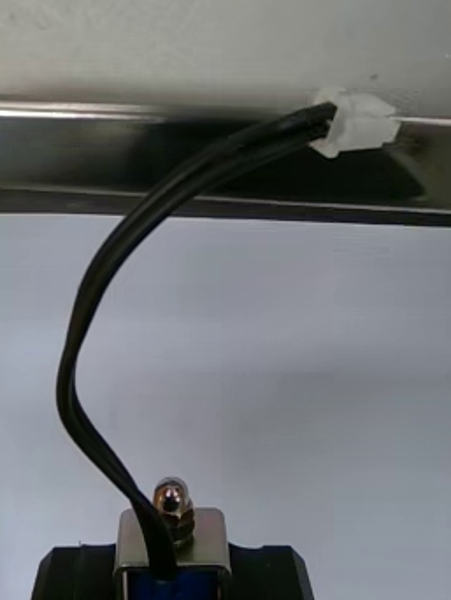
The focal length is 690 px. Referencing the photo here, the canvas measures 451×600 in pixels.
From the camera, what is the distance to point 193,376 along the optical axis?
5.26 inches

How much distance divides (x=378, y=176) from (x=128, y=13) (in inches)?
1.91

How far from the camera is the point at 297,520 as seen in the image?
0.15 meters

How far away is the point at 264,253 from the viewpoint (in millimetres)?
122

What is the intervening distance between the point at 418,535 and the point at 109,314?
0.275ft

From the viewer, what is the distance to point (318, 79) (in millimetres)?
110

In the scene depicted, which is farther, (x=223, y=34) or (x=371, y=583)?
(x=371, y=583)

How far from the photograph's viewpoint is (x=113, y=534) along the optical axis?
0.15 meters

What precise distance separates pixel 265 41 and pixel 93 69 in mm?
28

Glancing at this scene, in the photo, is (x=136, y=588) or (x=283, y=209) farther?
(x=283, y=209)

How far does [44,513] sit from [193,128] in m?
0.10

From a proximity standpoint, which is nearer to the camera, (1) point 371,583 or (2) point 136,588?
(2) point 136,588

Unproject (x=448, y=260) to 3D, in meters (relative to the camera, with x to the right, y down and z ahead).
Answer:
(0.039, -0.007, 0.124)

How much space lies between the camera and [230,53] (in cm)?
10.7

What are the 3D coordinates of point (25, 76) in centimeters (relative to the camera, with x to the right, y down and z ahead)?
(-3.2, -3.6, 10.7)

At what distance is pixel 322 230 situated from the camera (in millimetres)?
121

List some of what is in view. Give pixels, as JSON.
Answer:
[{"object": "black cable", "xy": [92, 297]}]

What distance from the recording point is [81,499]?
148 millimetres
